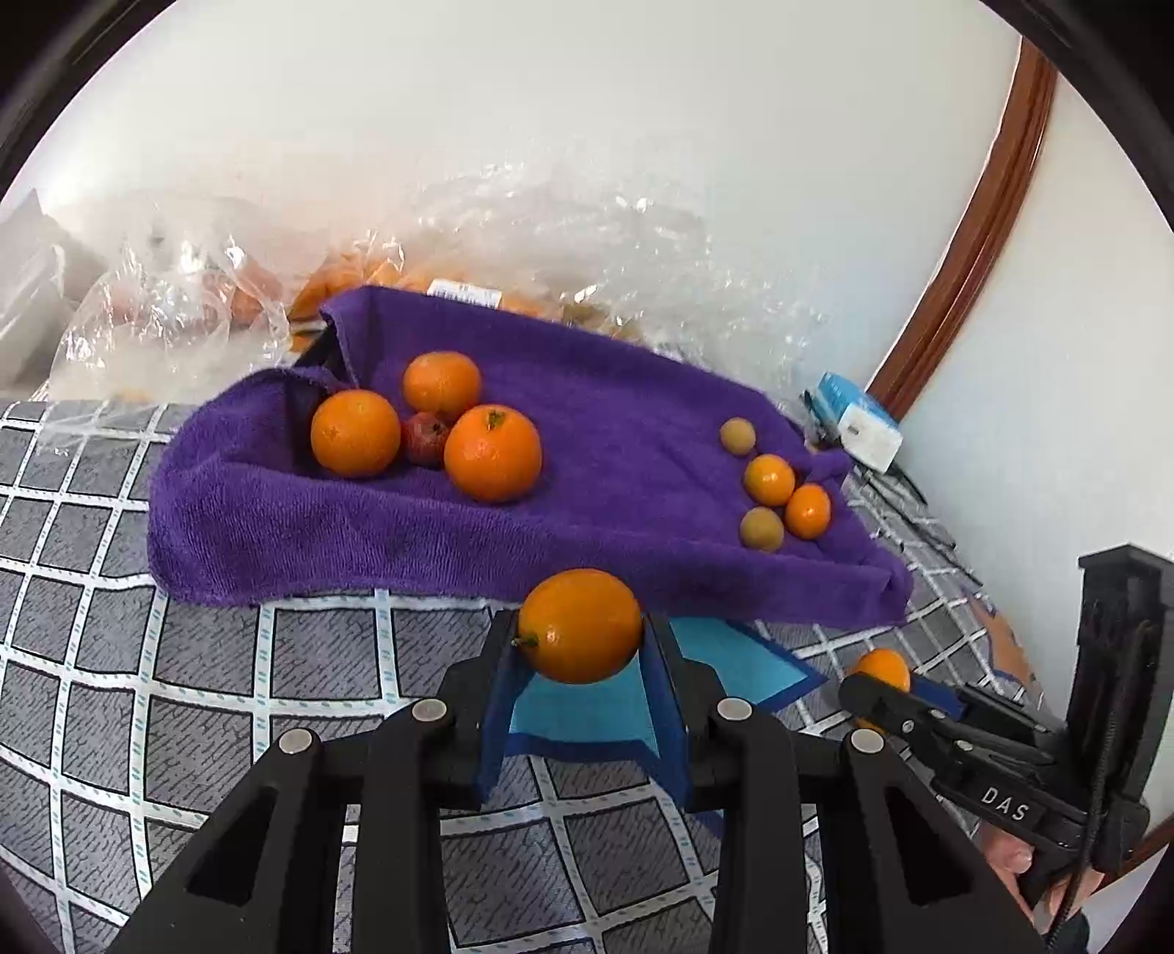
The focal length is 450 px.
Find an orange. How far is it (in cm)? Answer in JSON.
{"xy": [580, 627], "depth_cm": 10.5}
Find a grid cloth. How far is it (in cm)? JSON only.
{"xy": [580, 853], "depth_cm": 10.5}
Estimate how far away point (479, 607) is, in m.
0.159
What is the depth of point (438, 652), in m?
0.140
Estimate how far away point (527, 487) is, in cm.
19.1
